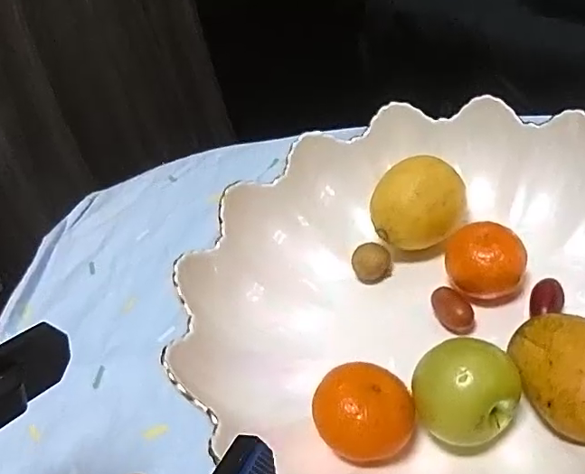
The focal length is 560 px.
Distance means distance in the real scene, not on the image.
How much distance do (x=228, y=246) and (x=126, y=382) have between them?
107mm

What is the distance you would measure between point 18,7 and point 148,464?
1.685 ft

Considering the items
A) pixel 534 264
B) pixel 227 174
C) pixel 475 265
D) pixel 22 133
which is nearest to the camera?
pixel 475 265

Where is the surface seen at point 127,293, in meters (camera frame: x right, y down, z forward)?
(-0.120, 0.038, 0.389)

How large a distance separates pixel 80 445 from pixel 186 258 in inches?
5.10

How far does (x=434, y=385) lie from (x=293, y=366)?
0.091 meters

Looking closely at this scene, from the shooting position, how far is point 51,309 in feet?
1.298

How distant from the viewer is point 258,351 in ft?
0.955

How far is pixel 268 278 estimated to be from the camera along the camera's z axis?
1.062 feet

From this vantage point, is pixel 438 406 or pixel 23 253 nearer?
pixel 438 406

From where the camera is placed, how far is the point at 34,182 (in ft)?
2.026

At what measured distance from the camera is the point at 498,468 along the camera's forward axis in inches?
8.63

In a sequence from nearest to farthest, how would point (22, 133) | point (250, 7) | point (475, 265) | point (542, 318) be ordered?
point (542, 318) → point (475, 265) → point (22, 133) → point (250, 7)

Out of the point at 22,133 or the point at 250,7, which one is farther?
the point at 250,7

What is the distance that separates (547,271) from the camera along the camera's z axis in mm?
297

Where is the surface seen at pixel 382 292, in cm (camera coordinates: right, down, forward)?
(5.3, 3.3, 32.1)

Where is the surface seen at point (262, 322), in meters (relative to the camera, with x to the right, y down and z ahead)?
(-0.017, 0.047, 0.308)

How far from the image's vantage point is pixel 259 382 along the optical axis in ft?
0.896

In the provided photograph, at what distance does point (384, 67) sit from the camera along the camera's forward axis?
0.603 m

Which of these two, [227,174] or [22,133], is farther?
[22,133]

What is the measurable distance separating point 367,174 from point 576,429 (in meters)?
0.208

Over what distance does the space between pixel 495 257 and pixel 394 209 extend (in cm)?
6.5

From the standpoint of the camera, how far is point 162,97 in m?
0.753
